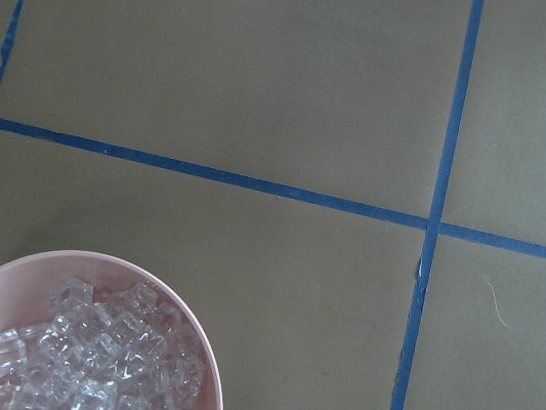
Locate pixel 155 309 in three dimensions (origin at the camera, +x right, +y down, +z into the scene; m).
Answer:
(-0.088, 0.078, 0.359)

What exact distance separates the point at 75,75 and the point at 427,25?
317 mm

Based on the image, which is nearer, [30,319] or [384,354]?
[30,319]

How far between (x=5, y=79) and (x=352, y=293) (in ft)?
1.170

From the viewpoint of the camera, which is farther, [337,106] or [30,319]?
[337,106]

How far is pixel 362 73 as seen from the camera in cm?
41.5

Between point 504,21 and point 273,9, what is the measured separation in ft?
0.684

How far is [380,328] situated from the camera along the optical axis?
0.392m

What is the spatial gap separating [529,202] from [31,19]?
18.40 inches

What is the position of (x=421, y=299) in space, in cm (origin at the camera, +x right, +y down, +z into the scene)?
(12.3, 7.9, 39.4)

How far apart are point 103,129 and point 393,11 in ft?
0.913

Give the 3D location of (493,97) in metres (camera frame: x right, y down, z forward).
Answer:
(0.193, -0.094, 0.410)

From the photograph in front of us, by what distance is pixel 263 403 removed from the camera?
388mm

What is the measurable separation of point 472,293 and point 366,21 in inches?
10.00

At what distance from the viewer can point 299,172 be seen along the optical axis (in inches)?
16.02

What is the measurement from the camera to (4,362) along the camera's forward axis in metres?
0.352

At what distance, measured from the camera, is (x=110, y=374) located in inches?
13.82

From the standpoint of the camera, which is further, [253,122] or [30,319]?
[253,122]

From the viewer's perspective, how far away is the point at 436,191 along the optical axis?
0.403 meters

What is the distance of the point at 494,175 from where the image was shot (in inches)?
15.88

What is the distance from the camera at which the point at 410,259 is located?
0.397 metres
